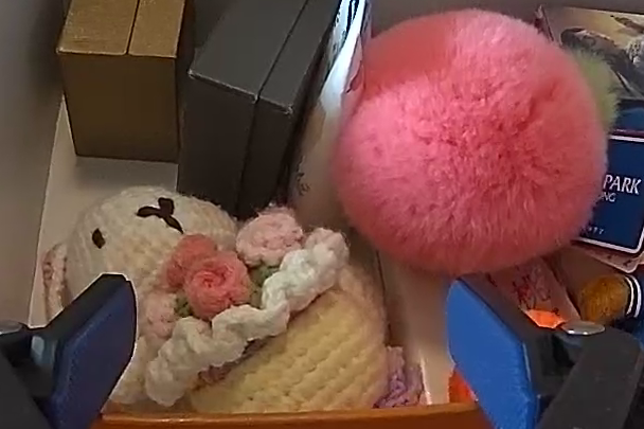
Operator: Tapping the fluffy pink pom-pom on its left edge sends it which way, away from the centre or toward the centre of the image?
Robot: Away from the centre
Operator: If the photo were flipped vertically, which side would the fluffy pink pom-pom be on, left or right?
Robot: Right
